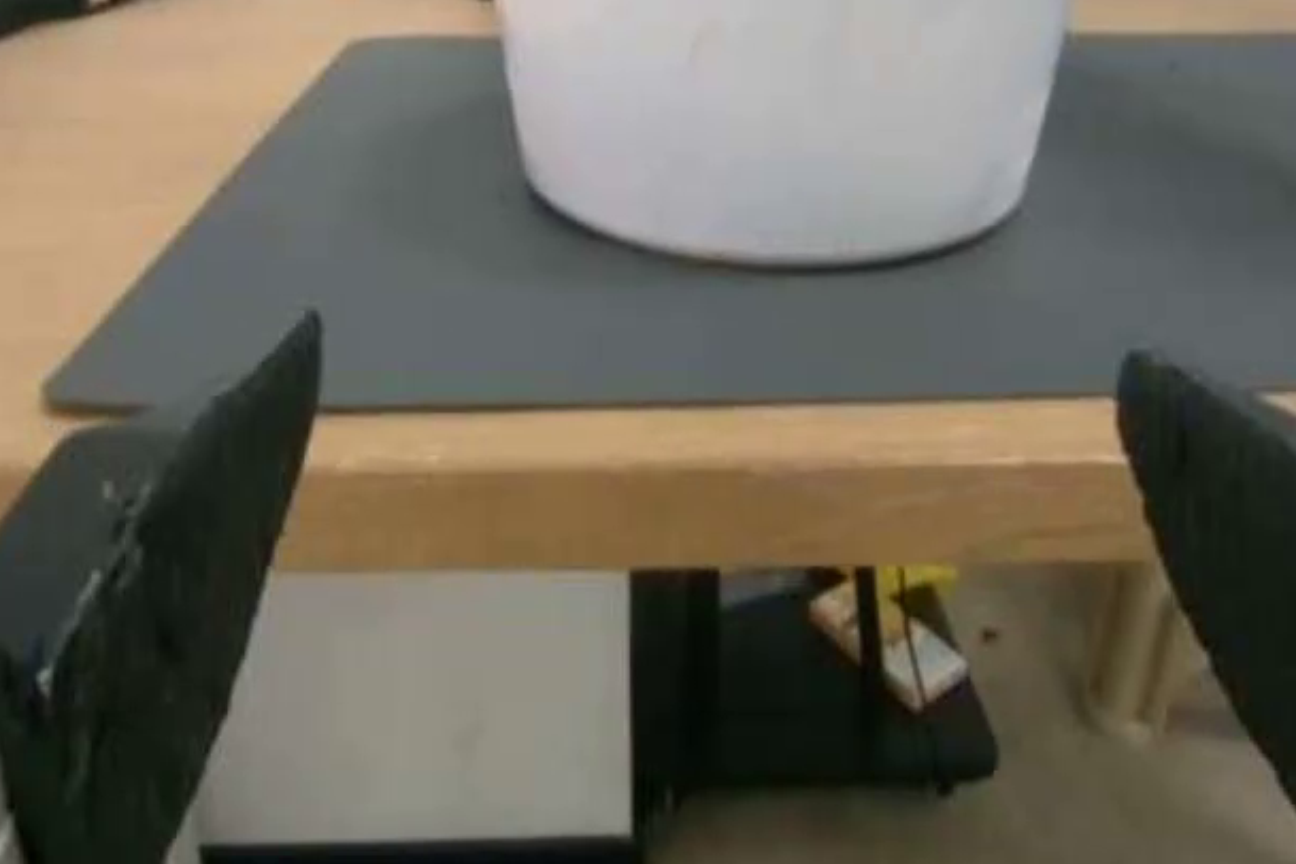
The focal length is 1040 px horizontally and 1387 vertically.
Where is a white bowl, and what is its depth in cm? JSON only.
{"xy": [782, 35], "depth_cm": 31.0}
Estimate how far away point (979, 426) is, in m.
0.286
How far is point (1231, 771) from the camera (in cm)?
131.5
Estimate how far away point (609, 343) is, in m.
0.317
